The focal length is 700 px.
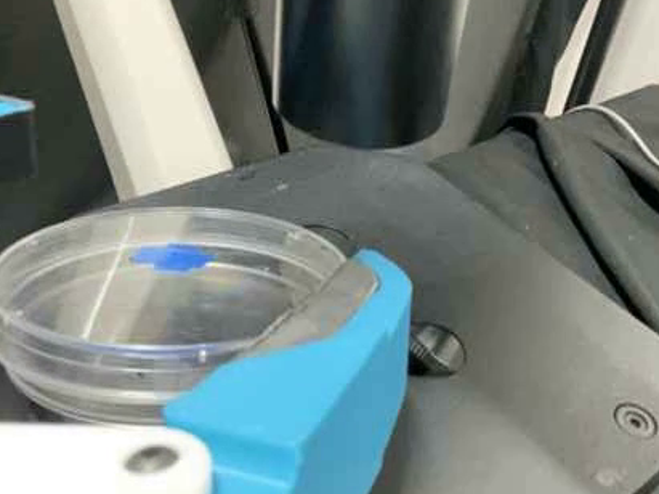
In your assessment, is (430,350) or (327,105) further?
(430,350)

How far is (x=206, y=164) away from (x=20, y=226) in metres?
0.756

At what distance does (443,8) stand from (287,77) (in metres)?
0.038

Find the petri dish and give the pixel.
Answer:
[114,363]

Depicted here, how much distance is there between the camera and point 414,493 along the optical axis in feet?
0.597

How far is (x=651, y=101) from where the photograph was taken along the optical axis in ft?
2.560

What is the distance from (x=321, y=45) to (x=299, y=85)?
0.039 ft

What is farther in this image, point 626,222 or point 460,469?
point 626,222

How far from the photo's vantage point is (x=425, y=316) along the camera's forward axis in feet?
0.751

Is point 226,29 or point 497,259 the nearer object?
point 497,259

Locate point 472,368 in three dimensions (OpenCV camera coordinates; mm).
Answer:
(44, 37, 214)

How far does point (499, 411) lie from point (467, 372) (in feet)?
0.051

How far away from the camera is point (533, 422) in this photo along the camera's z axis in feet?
0.658

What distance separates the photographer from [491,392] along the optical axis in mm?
207

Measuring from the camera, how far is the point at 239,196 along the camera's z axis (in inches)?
10.50

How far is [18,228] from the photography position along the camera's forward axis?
3.152 feet

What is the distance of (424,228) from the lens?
266 mm

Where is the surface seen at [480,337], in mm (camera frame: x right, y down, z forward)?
(49, 29, 224)
